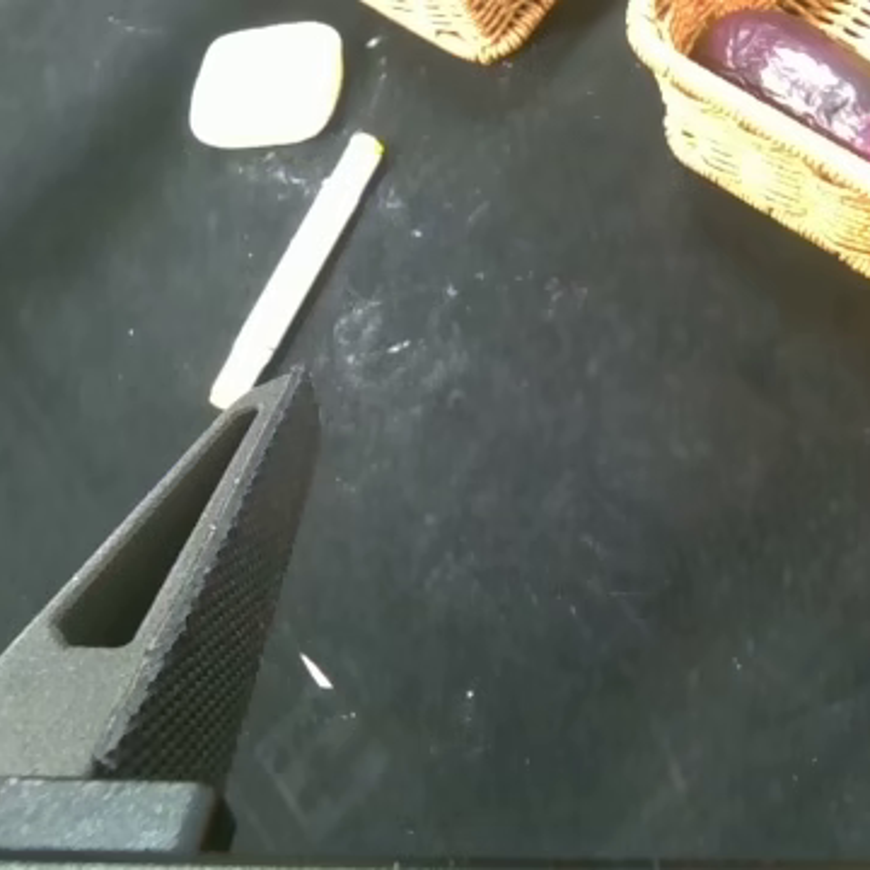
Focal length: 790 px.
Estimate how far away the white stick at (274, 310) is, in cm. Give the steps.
Real size ≈ 15.6 cm
Edges: (219, 408), (372, 139)
Apparent size = sqrt((372 - 219)^2 + (408 - 139)^2) = 309 px
Distance = focal length * real size / apparent size = 790 * 15.6 / 309 = 39.9 cm
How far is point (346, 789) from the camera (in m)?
0.325
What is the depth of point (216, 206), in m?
0.434
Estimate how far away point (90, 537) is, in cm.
40.6
